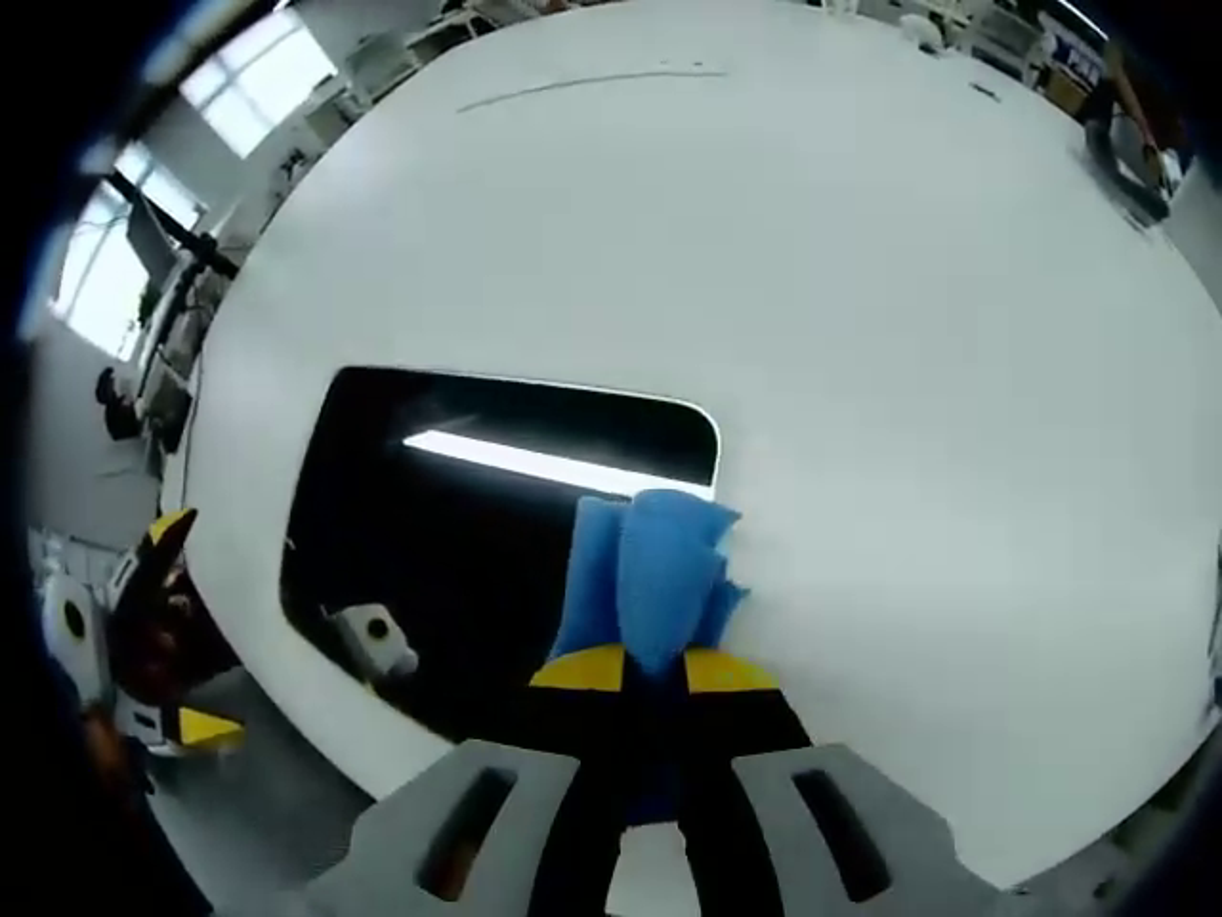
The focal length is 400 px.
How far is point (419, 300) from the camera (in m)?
0.20
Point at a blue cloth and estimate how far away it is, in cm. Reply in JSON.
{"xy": [646, 587], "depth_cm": 10.3}
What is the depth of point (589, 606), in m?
0.12
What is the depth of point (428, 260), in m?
0.21
